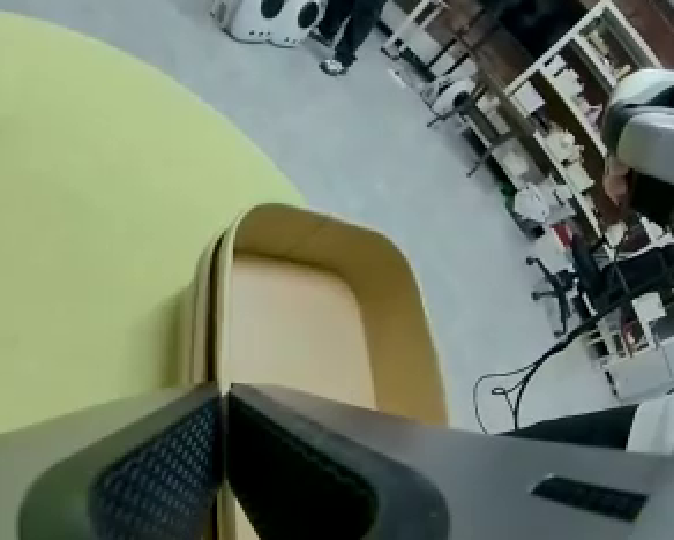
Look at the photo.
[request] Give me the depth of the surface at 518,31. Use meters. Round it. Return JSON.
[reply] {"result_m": 3.1}
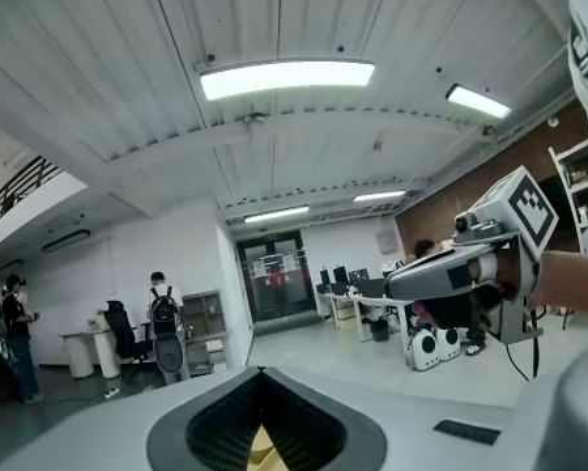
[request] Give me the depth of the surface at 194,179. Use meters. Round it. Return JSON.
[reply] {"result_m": 2.6}
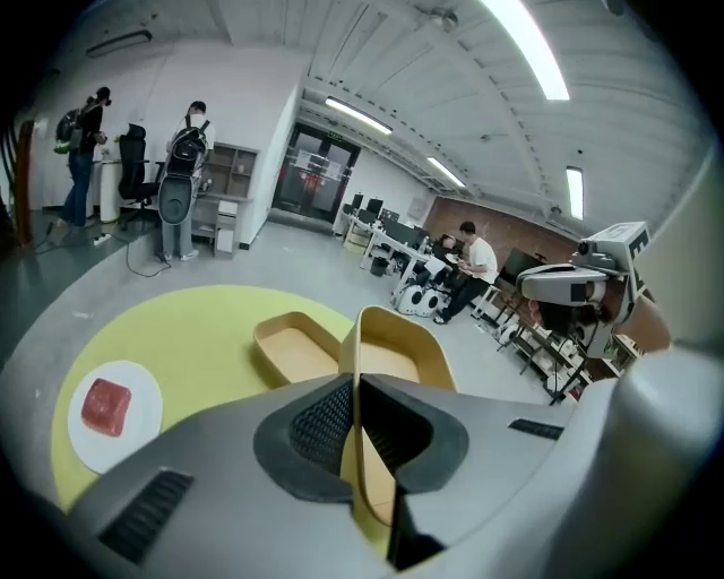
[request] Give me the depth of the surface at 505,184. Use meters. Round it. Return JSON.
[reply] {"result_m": 2.7}
